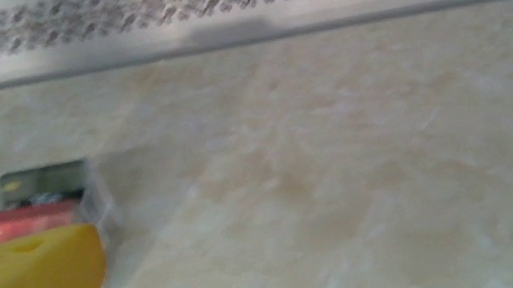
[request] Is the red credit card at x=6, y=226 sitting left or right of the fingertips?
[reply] Left, judging by the image.
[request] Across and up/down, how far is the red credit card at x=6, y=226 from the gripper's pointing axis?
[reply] Go 25.3cm left and 19.2cm down.
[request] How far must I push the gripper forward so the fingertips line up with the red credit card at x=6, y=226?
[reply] Something like 20.3cm.
